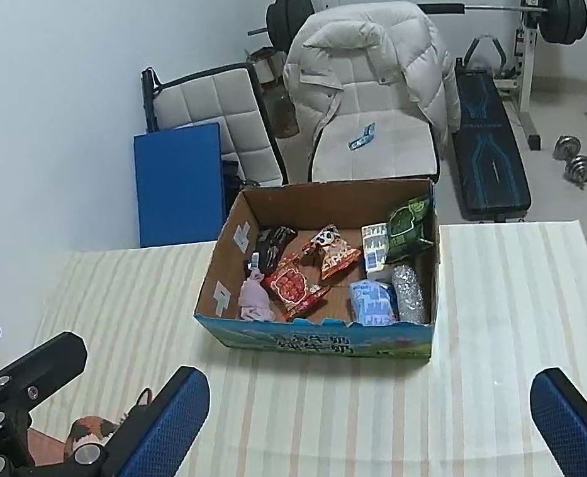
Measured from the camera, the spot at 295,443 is 0.47 meters away.
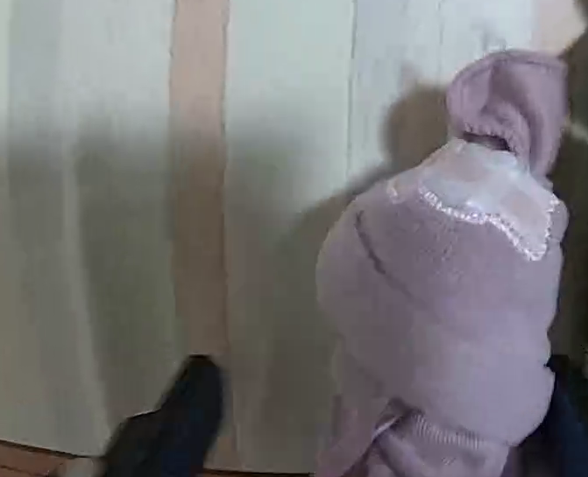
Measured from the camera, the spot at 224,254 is 0.12 meters away.
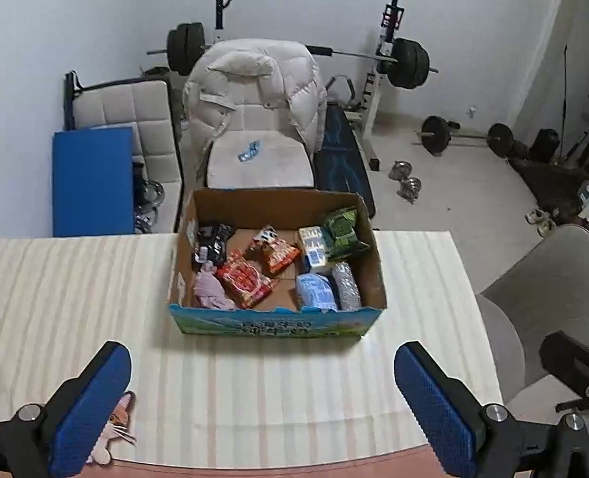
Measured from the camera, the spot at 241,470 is 0.39 meters away.
